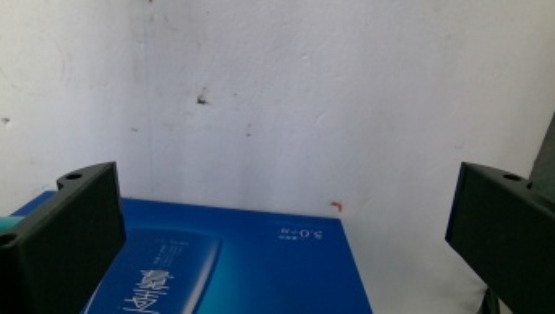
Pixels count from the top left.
How far off is the spot at (251, 207) from whoever took this picture, in centimeters? 29.3
How distant is the spot at (389, 219) from the spot at (381, 165), in centimeters? 5.0
Could you estimate how far the spot at (381, 165) is from the camera, in centimeters? 28.5
For the spot at (165, 263) and the spot at (389, 219), whose distance to the camera is larger? spot at (389, 219)
Give me the direct distance from the spot at (482, 80) to the spot at (251, 207). Use centimeters. 19.9
How far back from the lens is the spot at (482, 80), in centimeters? 26.6
